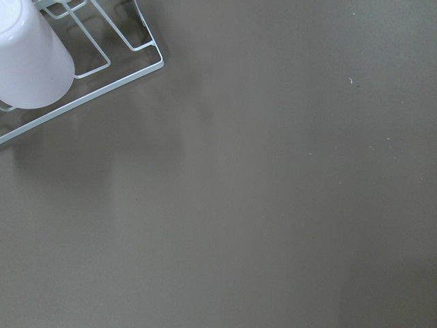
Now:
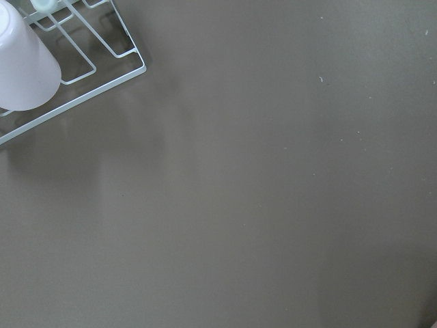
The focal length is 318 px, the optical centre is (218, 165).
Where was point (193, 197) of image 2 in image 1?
[211, 203]
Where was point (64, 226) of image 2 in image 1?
[74, 230]
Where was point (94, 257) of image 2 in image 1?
[105, 264]
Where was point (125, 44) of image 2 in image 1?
[142, 35]
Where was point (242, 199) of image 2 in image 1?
[262, 207]
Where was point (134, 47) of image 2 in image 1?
[152, 40]
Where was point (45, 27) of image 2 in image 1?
[55, 15]
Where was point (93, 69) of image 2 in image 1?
[107, 62]
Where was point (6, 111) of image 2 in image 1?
[9, 106]
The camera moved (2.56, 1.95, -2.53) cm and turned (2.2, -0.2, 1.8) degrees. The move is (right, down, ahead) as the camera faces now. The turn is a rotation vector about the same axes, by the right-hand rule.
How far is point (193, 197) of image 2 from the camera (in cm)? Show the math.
Match in image 1: (211, 203)
Lens distortion: small
Corrected for the turn = (211, 203) rotated by (-2.2, 0.2, -1.8) degrees = (213, 216)
Parallax in x = 213 - 193 = 20 px
Pixels from centre = 213 - 218 = -5 px
Depth = (focal length · move right - pixels from centre · move ahead) / parallax = (318 · 2.56 - (-5) · (-2.53)) / 20 = (814.08 - 12.65) / 20 = 801.43 / 20 = 40.1 cm
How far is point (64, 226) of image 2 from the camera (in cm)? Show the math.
Match in image 1: (74, 230)
Lens distortion: small
Corrected for the turn = (74, 230) rotated by (-2.2, 0.2, -1.8) degrees = (76, 247)
Parallax in y = 247 - 226 = 21 px
Pixels from centre = 247 - 165 = 82 px
Depth = (focal length · move down - pixels from centre · move ahead) / parallax = (318 · 1.95 - 82 · (-2.53)) / 21 = (620.1 - (-207.46)) / 21 = 827.56 / 21 = 39.4 cm
